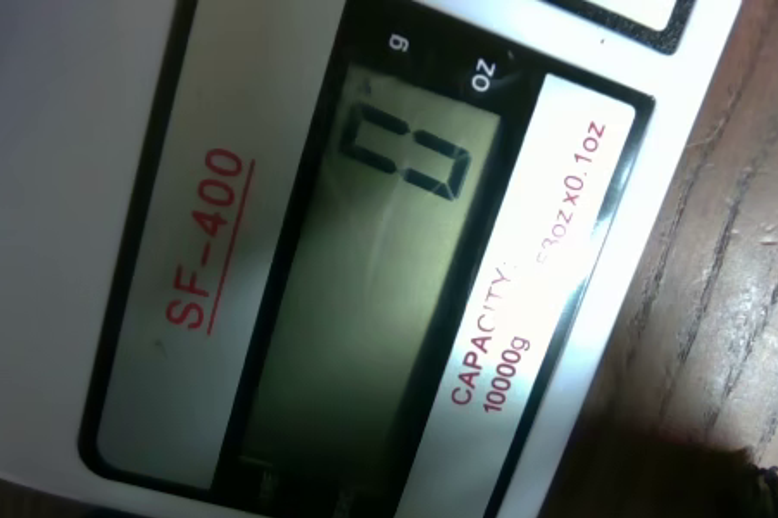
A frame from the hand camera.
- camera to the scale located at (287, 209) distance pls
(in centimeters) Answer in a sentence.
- Seen from the camera, the scale located at (287, 209) lies at a depth of 7 centimeters.
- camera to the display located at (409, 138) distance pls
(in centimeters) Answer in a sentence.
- Seen from the camera, the display located at (409, 138) lies at a depth of 7 centimeters.
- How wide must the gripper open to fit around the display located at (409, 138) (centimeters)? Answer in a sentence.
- The display located at (409, 138) is approximately 2 centimeters in width.
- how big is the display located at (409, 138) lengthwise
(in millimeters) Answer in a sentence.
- A ruler laid along the display located at (409, 138) would read about 53 millimeters.
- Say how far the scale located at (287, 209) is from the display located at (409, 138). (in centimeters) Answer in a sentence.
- Measured in 3D, the distance from the scale located at (287, 209) to the display located at (409, 138) is 2 centimeters.
